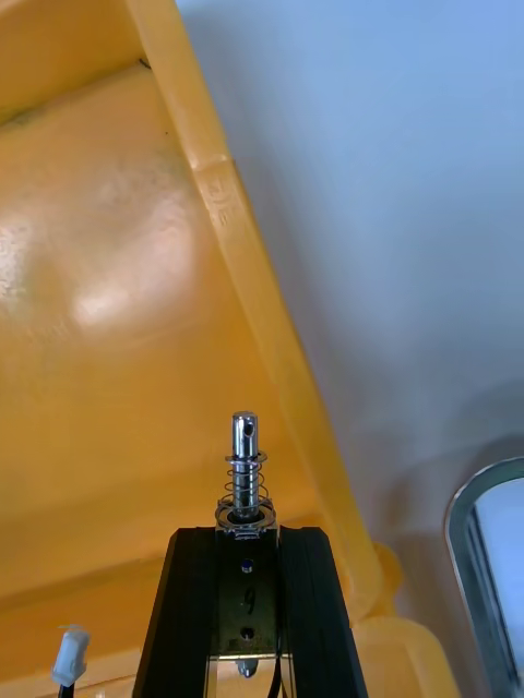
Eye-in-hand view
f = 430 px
The z-distance from the camera to point [69, 347] is 251 mm.
Point [383, 362] and point [417, 242] sit about 67 mm from each other.
The distance between the camera and point [130, 191] comes out to 229 mm.
From where the picture was taken, point [47, 476] is about 271 mm away.
When point [383, 362] and point [188, 48] are compared by distance to the camera, the closer is point [188, 48].
